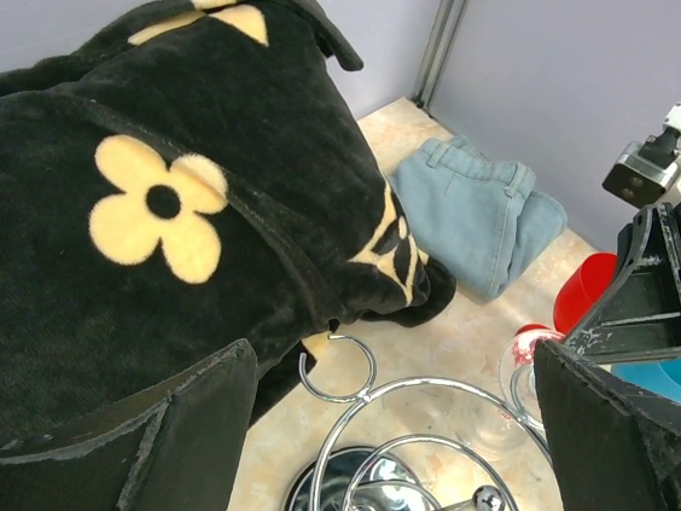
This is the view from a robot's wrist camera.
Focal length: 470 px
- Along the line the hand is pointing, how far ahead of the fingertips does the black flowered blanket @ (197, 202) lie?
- 182 millimeters in the pointing direction.
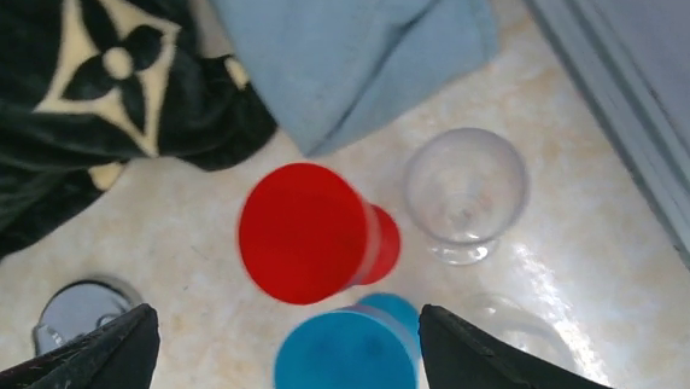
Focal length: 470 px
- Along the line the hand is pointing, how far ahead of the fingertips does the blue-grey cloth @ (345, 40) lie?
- 316 millimeters in the pointing direction.
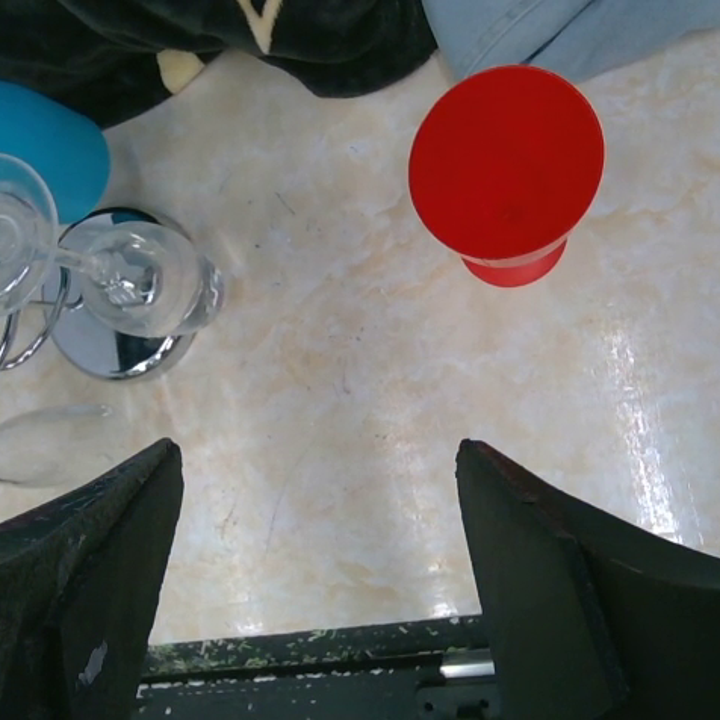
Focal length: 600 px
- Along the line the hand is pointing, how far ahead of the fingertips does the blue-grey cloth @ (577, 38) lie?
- 313 millimeters in the pointing direction.
